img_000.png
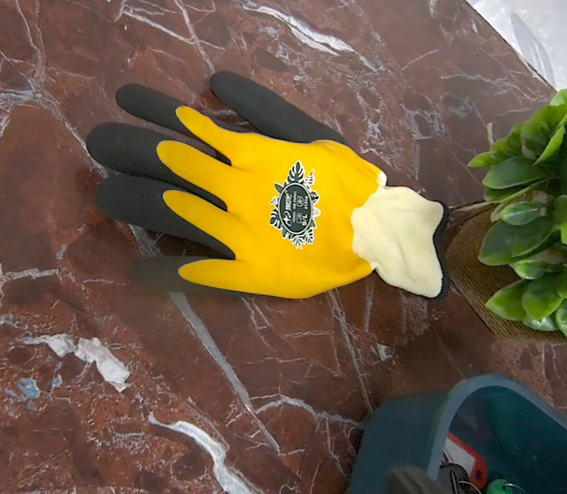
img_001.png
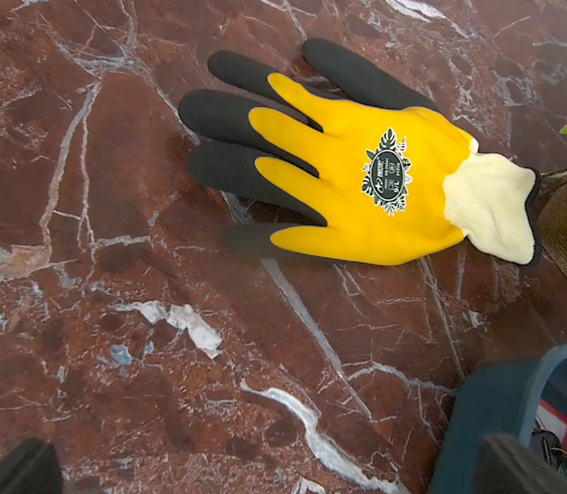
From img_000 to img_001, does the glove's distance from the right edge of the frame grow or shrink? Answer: shrink
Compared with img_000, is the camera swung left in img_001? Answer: yes
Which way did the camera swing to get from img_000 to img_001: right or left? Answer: left
